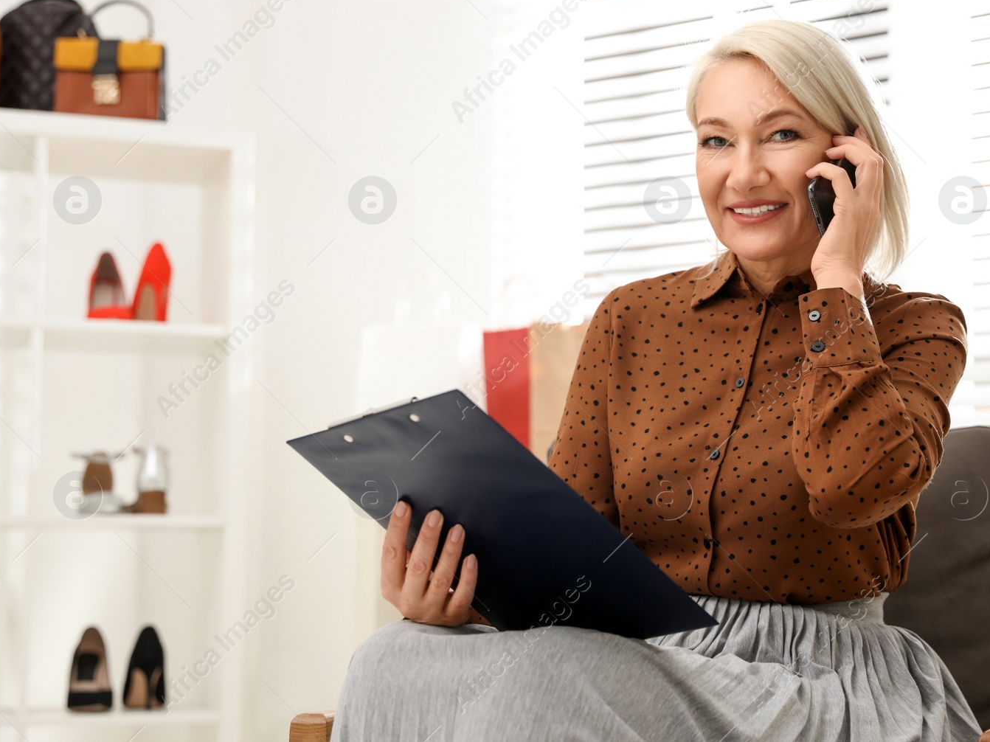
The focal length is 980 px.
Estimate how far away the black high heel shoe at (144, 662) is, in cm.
240.0
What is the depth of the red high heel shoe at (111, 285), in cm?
252.3
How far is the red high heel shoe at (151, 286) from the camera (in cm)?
248.6
